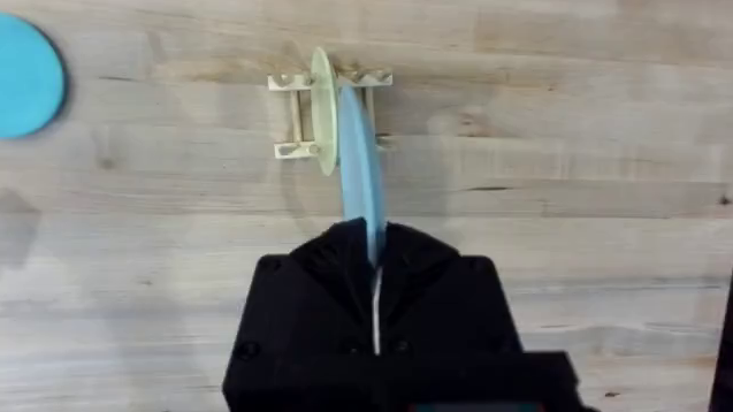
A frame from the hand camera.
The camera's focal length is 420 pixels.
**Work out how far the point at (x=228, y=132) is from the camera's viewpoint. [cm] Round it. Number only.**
44

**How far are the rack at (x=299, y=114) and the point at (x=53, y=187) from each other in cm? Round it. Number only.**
26

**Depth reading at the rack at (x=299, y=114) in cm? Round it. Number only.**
43

